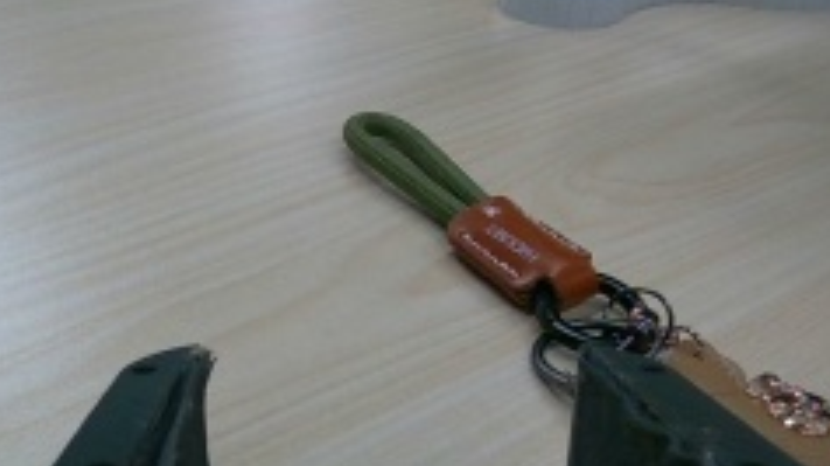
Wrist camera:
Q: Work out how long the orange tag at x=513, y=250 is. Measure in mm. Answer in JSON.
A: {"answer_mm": 41}
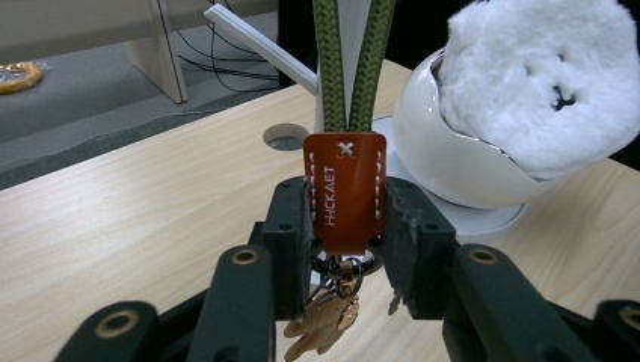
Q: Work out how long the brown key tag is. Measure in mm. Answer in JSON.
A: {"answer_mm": 33}
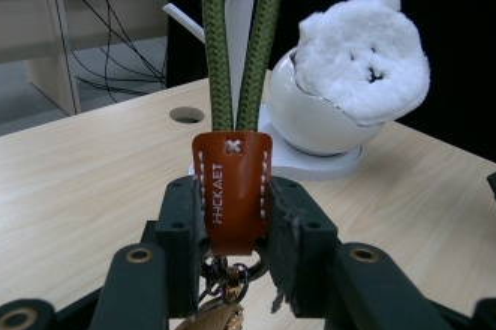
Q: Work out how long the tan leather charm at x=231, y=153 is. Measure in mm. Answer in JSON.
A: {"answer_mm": 34}
